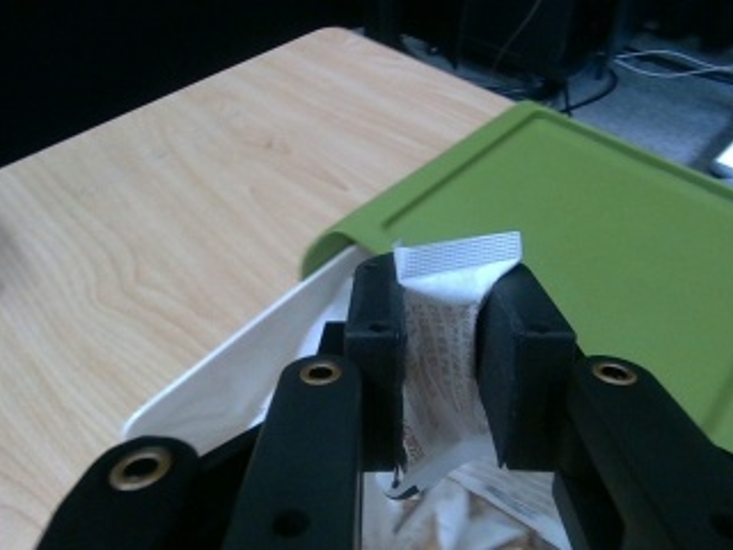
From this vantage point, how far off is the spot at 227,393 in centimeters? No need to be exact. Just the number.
18
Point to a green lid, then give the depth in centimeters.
612,239, 18 cm
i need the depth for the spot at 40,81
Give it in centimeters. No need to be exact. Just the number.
82
